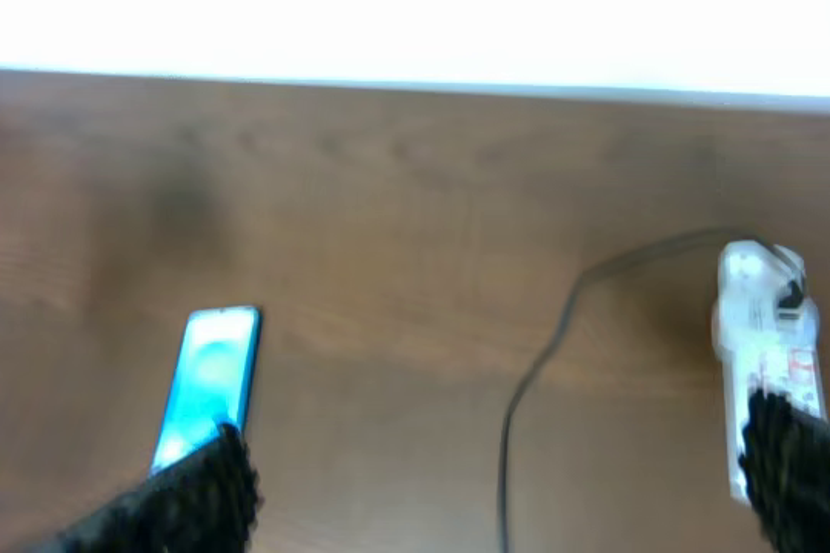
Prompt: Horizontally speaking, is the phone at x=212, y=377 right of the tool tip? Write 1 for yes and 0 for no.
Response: 0

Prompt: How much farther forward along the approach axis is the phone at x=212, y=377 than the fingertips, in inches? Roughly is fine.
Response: Around 12 inches forward.

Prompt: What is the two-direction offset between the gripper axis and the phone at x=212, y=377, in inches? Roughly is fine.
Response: Move 10 inches left and 8 inches down.

